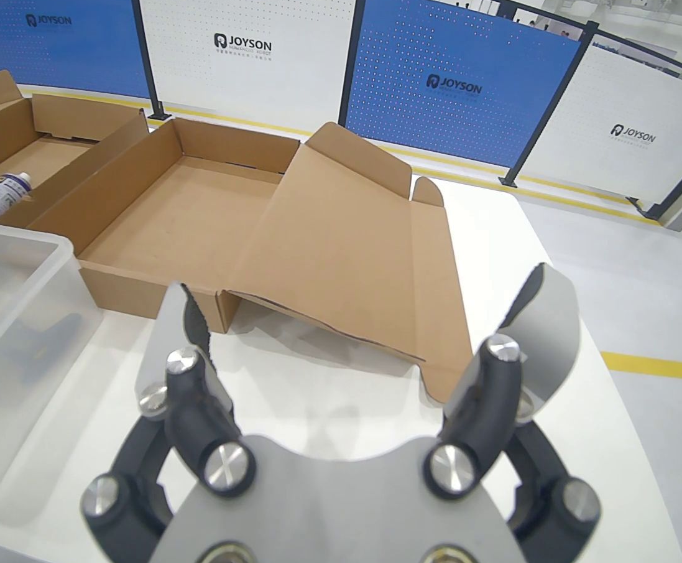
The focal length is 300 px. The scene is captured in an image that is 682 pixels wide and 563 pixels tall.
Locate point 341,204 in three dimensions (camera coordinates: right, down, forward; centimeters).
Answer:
(0.0, -10.6, 40.8)

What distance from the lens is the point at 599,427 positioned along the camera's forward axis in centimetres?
29.7

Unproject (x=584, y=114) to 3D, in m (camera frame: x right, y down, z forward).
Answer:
(1.801, -1.225, 2.023)

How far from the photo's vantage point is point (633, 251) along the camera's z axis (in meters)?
2.060

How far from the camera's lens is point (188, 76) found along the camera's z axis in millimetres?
2138

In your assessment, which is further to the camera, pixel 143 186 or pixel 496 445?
pixel 143 186

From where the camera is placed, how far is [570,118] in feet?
6.757

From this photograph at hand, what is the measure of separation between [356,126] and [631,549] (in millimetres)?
2564

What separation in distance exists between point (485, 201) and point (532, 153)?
7.670 feet

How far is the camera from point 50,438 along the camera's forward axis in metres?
0.224

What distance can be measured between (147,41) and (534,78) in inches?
109.35

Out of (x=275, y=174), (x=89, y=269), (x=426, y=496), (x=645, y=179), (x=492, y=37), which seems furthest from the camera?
(x=645, y=179)

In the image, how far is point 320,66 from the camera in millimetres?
2024

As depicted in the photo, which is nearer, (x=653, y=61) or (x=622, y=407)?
(x=622, y=407)

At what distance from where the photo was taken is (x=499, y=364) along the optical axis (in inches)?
2.98

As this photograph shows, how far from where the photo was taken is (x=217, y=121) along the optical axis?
2.378 m

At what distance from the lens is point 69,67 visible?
212.3 cm

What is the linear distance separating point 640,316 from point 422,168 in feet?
5.598

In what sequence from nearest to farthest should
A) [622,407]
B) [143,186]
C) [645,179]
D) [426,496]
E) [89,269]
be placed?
[426,496]
[89,269]
[622,407]
[143,186]
[645,179]

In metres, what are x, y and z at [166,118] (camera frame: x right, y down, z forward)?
(-1.438, -1.341, 2.340)

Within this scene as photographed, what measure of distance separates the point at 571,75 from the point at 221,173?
8.398ft

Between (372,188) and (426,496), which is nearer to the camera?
(426,496)

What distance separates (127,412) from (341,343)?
0.199 metres
